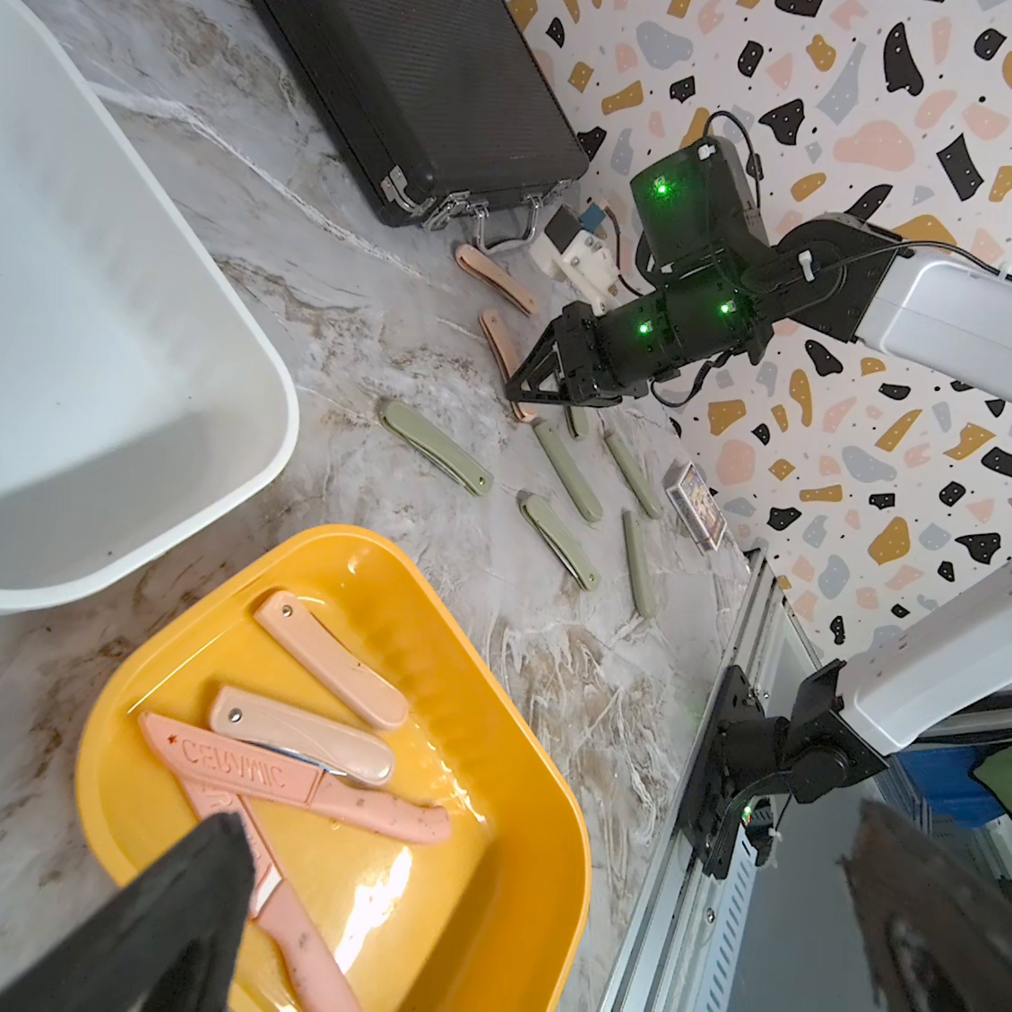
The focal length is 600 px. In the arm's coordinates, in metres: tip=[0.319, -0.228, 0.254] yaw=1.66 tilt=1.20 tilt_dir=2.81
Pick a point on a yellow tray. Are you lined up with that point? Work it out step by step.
Yellow tray: at (449, 924)
Spot straight below the gripper: (120, 873)
Error right in the image ≈ 0.162 m
Error up in the image ≈ -0.020 m
Image right, in the arm's axes = (cos(yaw), sin(yaw)) = (cos(1.66), sin(1.66)) = (-0.089, 0.996)
Image up, in the arm's axes = (-sin(yaw), cos(yaw)) = (-0.996, -0.089)
Move = error right × image right + error up × image up = 0.162 × (-0.089, 0.996) + (-0.020) × (-0.996, -0.089) = (0.006, 0.163) m
Goal = tip + move = (0.319, -0.228) + (0.006, 0.163) = (0.325, -0.065) m
Length of the move = √(0.006² + 0.163²) = 0.163 m
Lined up (within 0.02 m)? 0.163 ≥ 0.02, so no
